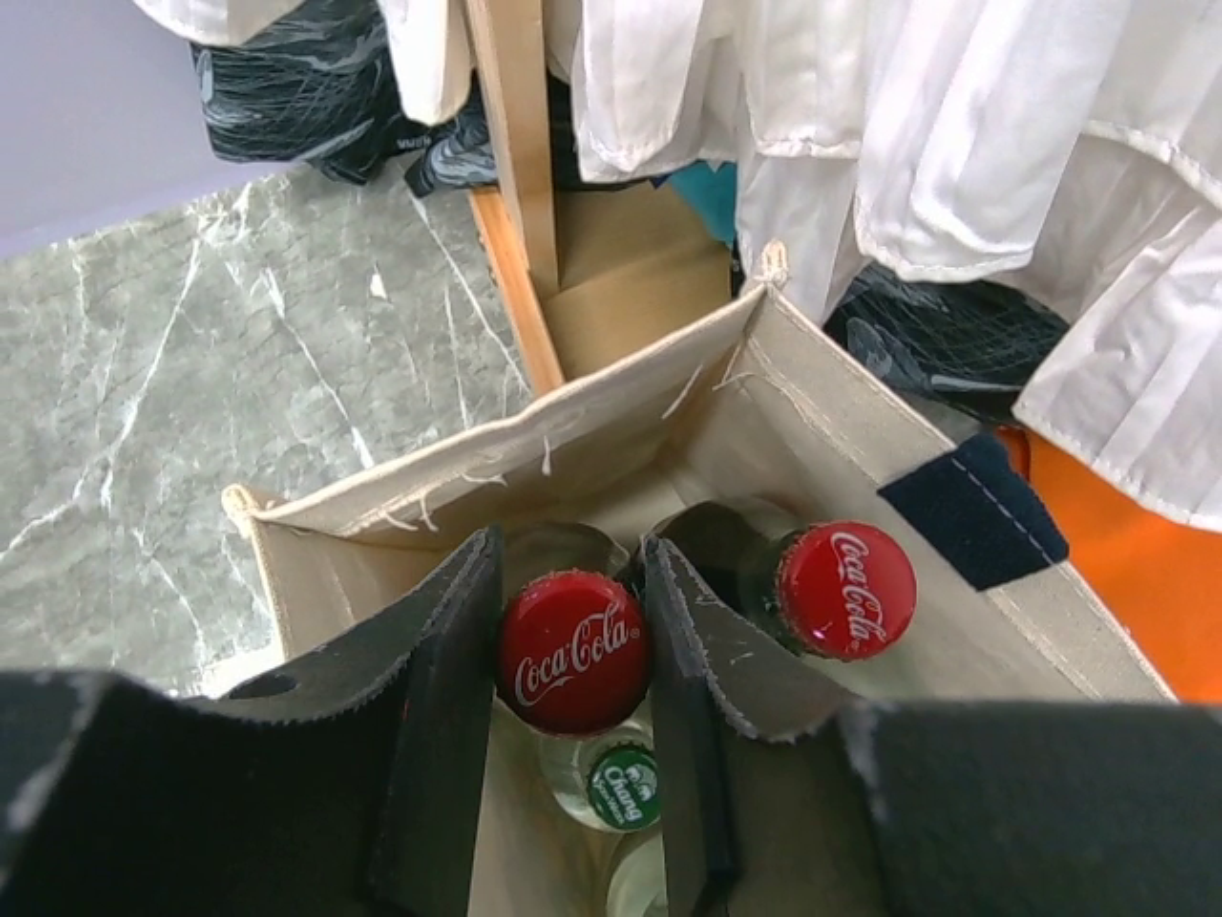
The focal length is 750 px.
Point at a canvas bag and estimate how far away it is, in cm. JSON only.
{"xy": [745, 402], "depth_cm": 23.2}
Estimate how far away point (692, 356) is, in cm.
19.2
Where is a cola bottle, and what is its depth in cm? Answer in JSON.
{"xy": [575, 640], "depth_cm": 12.1}
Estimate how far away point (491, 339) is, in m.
0.442
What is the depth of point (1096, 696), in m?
0.191
